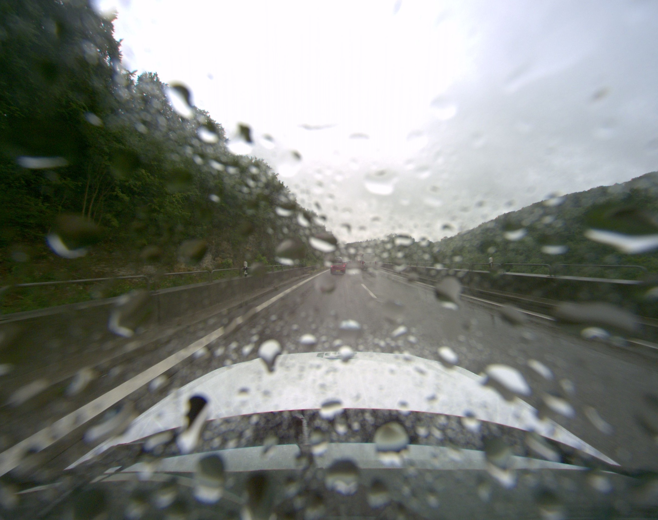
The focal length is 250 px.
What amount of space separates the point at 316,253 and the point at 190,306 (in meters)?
54.7

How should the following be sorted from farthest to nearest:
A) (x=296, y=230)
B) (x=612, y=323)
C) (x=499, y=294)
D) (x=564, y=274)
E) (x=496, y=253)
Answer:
(x=296, y=230)
(x=496, y=253)
(x=499, y=294)
(x=564, y=274)
(x=612, y=323)

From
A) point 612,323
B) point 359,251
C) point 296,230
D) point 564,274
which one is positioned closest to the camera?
point 612,323

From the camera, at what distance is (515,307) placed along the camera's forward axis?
24.8 ft

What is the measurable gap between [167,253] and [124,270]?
3.08 metres

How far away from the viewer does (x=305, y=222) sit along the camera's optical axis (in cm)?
6043

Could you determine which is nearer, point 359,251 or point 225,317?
point 225,317

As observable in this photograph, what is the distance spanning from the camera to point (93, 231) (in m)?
17.8

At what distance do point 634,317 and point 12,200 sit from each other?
84.8 feet

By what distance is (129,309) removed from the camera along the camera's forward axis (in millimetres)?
4659

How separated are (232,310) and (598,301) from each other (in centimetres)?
1016

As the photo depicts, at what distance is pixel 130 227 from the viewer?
2163 cm

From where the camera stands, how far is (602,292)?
6.44 m

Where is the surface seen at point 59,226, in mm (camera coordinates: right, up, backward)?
(-16953, 1933, -15243)

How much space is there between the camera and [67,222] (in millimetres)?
18647

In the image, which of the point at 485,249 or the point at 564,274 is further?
the point at 485,249

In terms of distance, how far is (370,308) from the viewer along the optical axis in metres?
7.71

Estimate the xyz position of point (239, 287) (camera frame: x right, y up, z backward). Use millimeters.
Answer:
(-3783, -1155, -9876)

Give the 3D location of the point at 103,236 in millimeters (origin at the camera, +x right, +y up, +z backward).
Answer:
(-17606, 1658, -18810)

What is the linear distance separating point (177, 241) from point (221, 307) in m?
17.8

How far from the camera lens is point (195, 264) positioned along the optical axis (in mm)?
22903

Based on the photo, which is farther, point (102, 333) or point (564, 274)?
point (564, 274)

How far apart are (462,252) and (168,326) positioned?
2627cm
